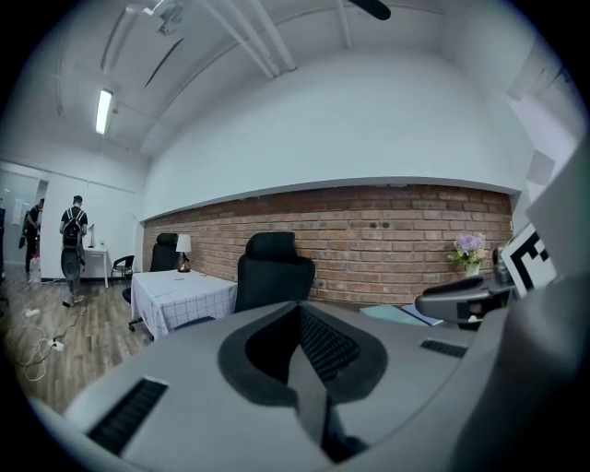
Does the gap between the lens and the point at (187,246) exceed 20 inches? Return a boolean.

true

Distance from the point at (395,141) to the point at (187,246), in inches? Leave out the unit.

72.3

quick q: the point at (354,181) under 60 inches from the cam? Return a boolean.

true

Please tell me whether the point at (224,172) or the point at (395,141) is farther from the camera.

point at (224,172)

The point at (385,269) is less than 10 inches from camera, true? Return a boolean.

false

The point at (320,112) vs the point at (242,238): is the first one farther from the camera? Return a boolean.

false

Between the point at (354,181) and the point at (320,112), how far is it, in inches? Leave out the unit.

21.4

